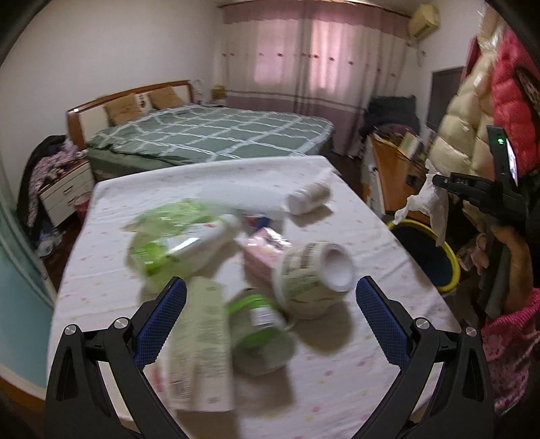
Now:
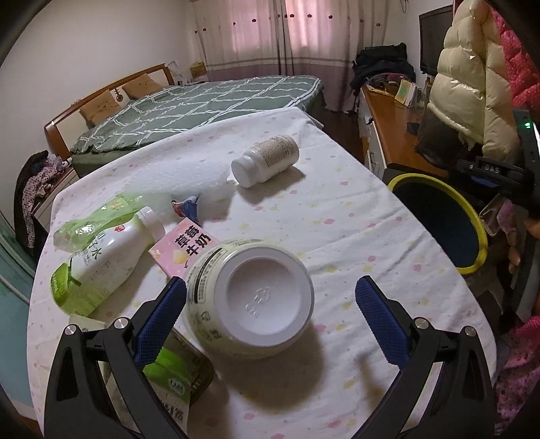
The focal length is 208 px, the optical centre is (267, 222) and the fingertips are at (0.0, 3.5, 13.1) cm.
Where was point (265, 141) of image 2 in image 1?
[311, 184]
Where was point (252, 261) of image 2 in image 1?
[332, 250]
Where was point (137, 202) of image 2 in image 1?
[209, 209]
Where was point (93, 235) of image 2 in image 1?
[186, 226]
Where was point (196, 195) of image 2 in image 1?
[262, 213]
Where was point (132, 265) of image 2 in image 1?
[212, 255]
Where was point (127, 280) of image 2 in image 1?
[205, 266]
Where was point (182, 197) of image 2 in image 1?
[249, 213]
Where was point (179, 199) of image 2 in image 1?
[247, 214]
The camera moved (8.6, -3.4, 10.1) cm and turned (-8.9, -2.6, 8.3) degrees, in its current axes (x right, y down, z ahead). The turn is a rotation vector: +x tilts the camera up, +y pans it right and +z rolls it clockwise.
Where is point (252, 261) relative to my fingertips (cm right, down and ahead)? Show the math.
Match in image 1: (332, 250)
Lens distortion: small
Without the rotation = (332, 250) rotated by (8.9, 2.6, -8.3) degrees = (343, 207)
Shift in x = 343 - 252 = 91 px
Pixels from centre = 343 - 267 = 76 px
Depth = (focal length * move right - pixels from centre * move ahead) / shift = (208 * 8.6 - 76 * 10.1) / 91 = (1788.8 - 767.6) / 91 = 1021.2 / 91 = 11.2 cm
Right of the camera = (x - centre x) * depth / focal length = (252 - 267) * 11.2 / 208 = -0.8 cm
Down from the camera = (y - centre y) * depth / focal length = (261 - 222) * 11.2 / 208 = 2.1 cm
From the fingertips = (right, down, depth) - fingertips = (-0.8, 2.1, 11.2) - (0.0, 3.5, 13.1) = (-0.8, -1.4, -1.9) cm
Is that point where the fingertips would close? maybe
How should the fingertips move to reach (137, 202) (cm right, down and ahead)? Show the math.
Match in image 1: (209, 209)
Lens distortion: too large to triangulate
Depth by eye: about 22.3 cm
Right of the camera: about -16.4 cm
Down from the camera: about -2.4 cm
From the fingertips = (right, down, depth) - fingertips = (-16.4, -2.4, 22.3) - (0.0, 3.5, 13.1) = (-16.4, -5.9, 9.2) cm
Is that point where the fingertips would close? no
